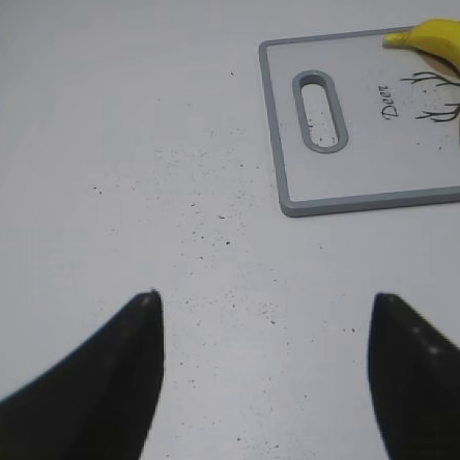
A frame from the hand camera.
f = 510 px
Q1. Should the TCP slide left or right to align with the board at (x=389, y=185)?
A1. Hmm, right.

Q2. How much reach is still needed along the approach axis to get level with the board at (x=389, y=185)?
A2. Roughly 0.285 metres ahead of the tips.

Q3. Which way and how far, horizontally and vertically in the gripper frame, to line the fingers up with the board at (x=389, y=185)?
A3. You'd move 0.102 metres to the right and 0.063 metres down.

